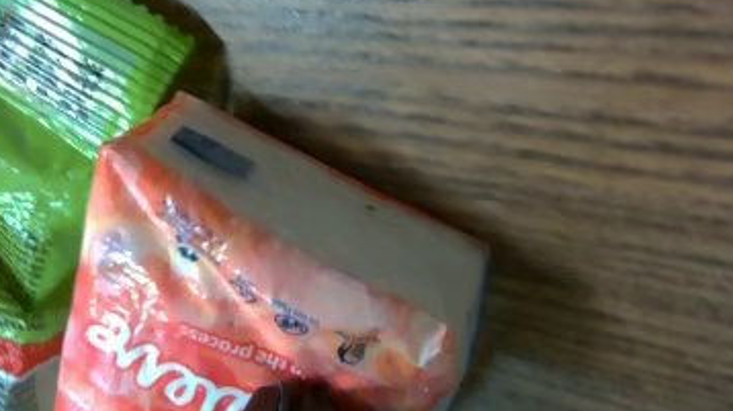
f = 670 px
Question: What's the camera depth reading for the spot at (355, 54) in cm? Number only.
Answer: 9.7

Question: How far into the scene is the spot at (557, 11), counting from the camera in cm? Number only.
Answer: 8.3

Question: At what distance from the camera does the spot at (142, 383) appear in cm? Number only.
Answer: 9.7

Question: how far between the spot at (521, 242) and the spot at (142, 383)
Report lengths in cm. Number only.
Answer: 5.9

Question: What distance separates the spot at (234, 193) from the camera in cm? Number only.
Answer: 9.0

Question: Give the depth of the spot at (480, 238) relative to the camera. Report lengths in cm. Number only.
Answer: 9.8

